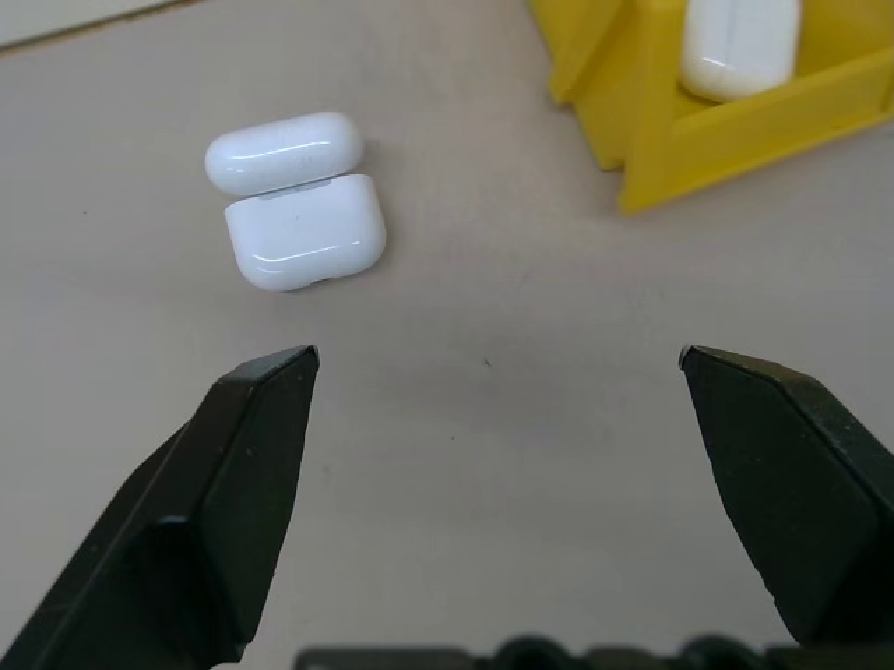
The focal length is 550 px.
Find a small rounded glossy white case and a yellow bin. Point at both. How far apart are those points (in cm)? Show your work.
Small rounded glossy white case: at (309, 229), depth: about 17.1 cm
Yellow bin: at (678, 143), depth: about 16.9 cm
Gap in the image plane: about 11.7 cm
Depth gap = 17.1 - 16.9 = 0.2 cm
Straight-line distance = sqrt(gap in the image plane^2 + depth gap^2) = sqrt(11.7^2 + 0.2^2) = 11.7 cm
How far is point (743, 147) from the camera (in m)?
0.185
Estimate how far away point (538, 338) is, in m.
0.182
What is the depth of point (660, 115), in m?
0.157
